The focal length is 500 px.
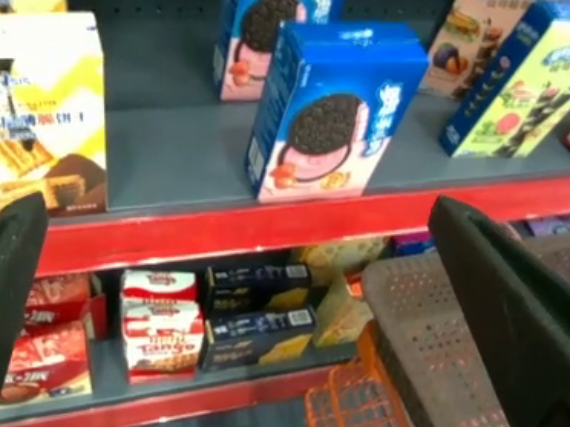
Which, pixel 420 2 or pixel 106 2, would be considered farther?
pixel 420 2

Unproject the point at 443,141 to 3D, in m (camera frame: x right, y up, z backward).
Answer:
(0.148, 0.069, -0.516)

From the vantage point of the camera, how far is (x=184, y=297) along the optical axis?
64.5 centimetres

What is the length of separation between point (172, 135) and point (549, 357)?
1.268 ft

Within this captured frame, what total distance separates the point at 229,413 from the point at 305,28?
36.72 inches

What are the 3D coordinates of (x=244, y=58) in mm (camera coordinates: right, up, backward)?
(-39, 138, -453)

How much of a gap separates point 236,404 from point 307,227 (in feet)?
1.399

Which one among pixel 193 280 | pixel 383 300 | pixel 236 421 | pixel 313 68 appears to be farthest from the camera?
pixel 236 421

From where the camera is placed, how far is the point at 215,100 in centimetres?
48.0

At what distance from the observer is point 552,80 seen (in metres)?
0.455

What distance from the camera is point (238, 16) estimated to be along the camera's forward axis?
42.1 centimetres

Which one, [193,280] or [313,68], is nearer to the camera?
[313,68]

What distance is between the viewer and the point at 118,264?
1.240 feet

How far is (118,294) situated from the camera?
2.205 feet

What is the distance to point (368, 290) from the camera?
46.4 cm

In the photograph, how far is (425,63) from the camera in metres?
0.349

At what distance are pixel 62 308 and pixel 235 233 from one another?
1.114ft
